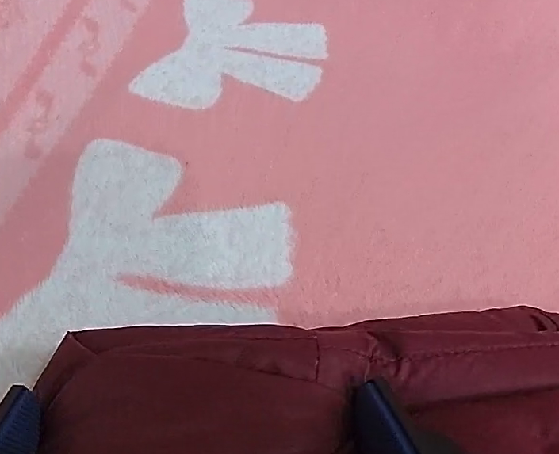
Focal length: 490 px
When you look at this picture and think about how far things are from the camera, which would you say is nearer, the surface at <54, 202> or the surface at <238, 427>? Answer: surface at <238, 427>
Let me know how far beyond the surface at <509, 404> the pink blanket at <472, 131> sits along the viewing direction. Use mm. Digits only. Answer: 115
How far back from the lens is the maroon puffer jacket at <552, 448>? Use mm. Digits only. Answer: 100
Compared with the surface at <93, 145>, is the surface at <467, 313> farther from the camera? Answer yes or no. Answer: No.
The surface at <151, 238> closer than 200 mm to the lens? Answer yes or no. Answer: Yes.
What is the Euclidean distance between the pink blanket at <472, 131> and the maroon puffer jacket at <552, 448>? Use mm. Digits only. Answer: 163
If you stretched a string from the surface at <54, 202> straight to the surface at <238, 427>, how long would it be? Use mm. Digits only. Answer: 113
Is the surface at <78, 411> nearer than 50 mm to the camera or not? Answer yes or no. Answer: No.
